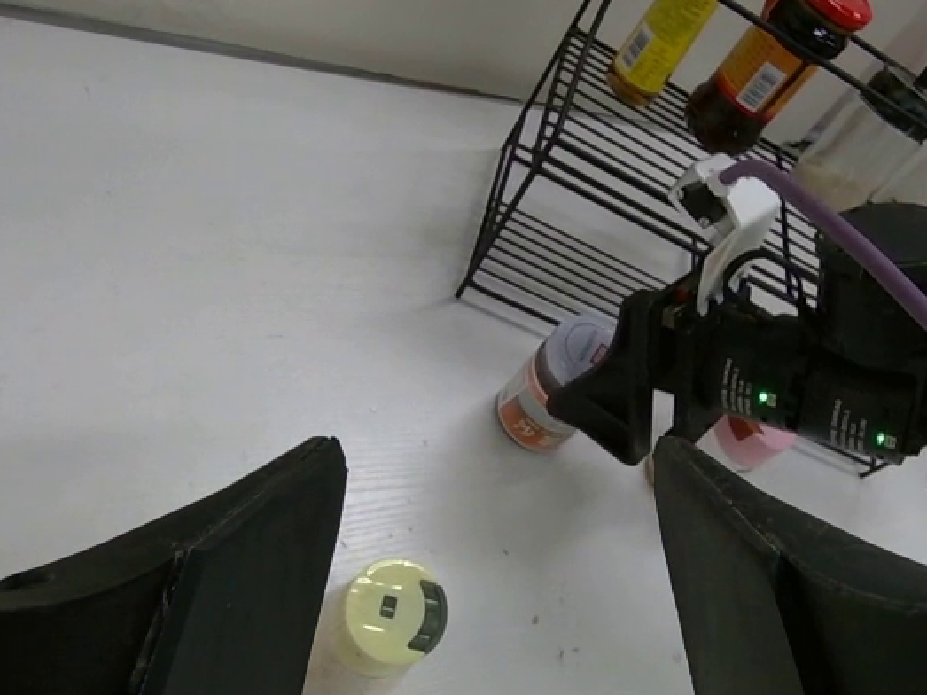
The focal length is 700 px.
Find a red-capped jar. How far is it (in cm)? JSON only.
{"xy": [816, 6], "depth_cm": 45.0}
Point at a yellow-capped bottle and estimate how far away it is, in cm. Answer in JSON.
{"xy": [667, 32], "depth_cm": 48.4}
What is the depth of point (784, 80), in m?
0.491
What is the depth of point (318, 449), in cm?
13.4
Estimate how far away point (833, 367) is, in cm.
33.0
